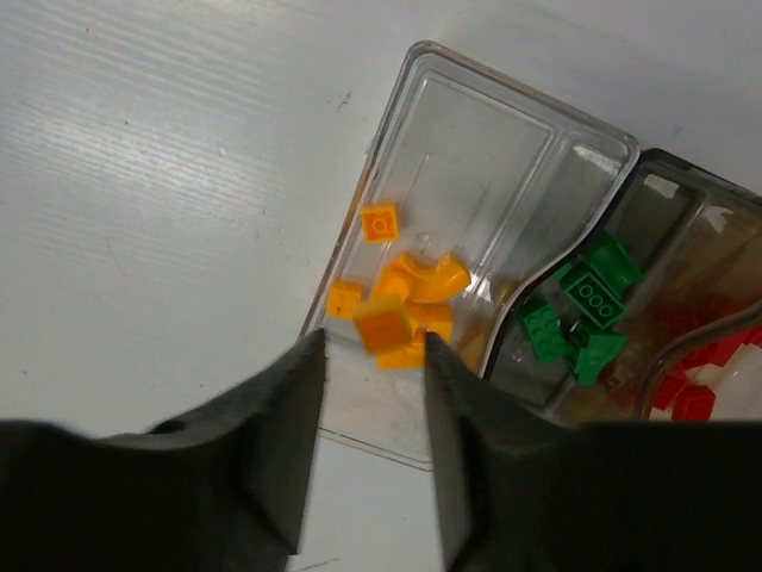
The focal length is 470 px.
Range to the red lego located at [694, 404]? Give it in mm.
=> approx. 260 mm
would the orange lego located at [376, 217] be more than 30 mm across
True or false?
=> false
